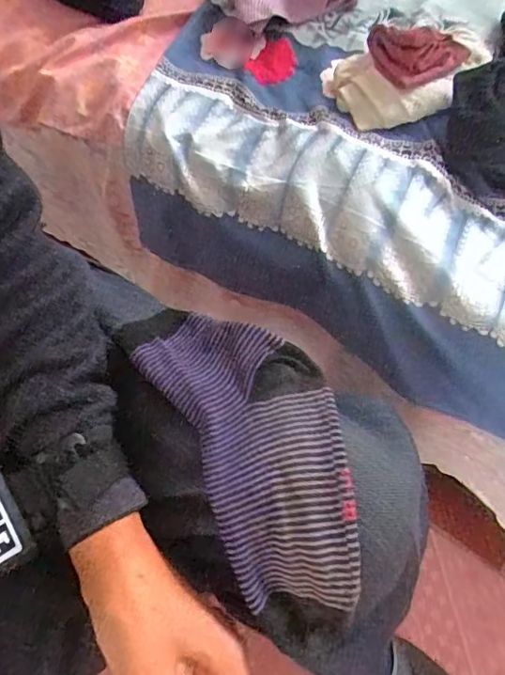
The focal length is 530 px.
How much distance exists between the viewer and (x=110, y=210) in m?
0.786

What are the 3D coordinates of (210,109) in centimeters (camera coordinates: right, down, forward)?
(-5.1, -27.7, 64.6)

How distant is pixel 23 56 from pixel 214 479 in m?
0.611

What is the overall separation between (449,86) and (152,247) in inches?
16.61

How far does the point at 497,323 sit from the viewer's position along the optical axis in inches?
21.72

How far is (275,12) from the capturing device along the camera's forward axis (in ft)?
2.149

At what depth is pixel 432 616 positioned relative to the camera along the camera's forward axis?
0.871 m

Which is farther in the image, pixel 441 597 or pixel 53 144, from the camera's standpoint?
pixel 441 597

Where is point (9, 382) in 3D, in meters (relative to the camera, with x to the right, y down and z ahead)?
(-0.143, 0.026, 0.312)

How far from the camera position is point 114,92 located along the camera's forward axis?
64.6cm

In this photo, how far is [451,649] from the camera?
2.809 feet

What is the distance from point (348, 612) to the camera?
0.294m

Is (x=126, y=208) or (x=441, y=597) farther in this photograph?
(x=441, y=597)

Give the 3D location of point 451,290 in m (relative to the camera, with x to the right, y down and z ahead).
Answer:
(0.212, -0.050, 0.563)

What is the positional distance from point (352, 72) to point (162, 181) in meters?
0.259

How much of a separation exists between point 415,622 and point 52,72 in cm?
96.2

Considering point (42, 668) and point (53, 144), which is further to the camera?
point (53, 144)

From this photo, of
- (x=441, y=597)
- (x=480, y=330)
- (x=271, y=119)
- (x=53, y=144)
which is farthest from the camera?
(x=441, y=597)

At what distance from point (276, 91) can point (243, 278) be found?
23.2cm

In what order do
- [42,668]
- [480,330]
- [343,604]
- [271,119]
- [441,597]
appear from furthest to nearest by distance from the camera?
[441,597] > [271,119] > [480,330] > [42,668] > [343,604]

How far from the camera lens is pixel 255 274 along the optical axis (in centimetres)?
68.2

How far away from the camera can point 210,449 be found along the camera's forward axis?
31.7 centimetres

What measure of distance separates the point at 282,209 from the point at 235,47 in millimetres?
240
